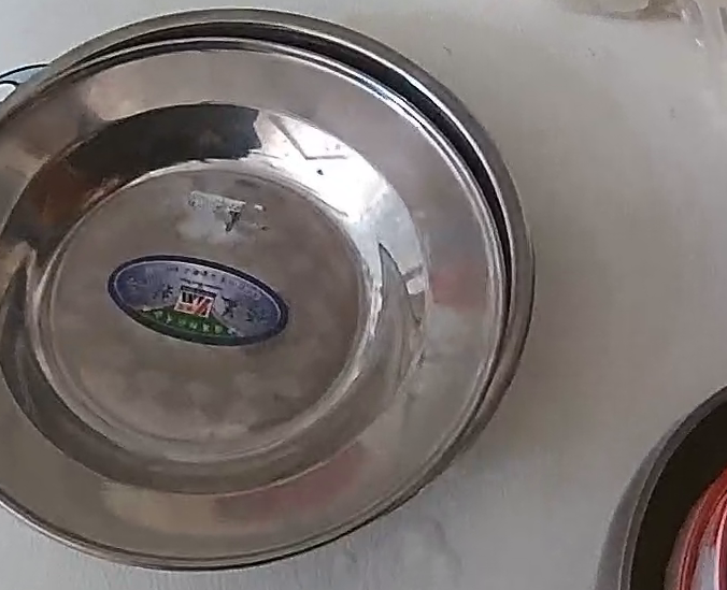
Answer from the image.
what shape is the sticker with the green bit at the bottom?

an oval

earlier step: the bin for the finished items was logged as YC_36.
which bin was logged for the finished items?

the bin logged for the finished items was YC_36.

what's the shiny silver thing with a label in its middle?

a metal plate

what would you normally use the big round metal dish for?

it's normally used for serving or holding food.

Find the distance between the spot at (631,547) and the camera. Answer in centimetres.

16.5 centimeters

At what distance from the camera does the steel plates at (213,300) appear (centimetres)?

22.5 centimeters

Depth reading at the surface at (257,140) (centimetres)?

24.2 centimeters

